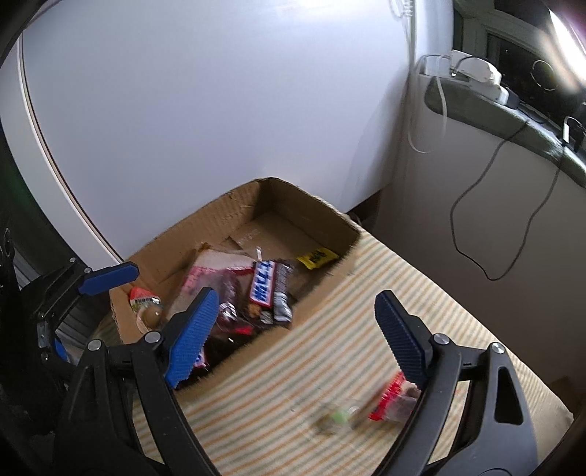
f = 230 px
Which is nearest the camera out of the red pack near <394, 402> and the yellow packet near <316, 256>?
The red pack
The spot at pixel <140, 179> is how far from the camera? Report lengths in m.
0.198 m
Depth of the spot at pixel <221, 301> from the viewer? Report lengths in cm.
16.5 cm
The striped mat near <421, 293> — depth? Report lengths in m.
0.228 m
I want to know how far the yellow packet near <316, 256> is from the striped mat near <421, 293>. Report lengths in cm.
13.4 cm
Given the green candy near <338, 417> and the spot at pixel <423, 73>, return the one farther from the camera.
The spot at pixel <423, 73>
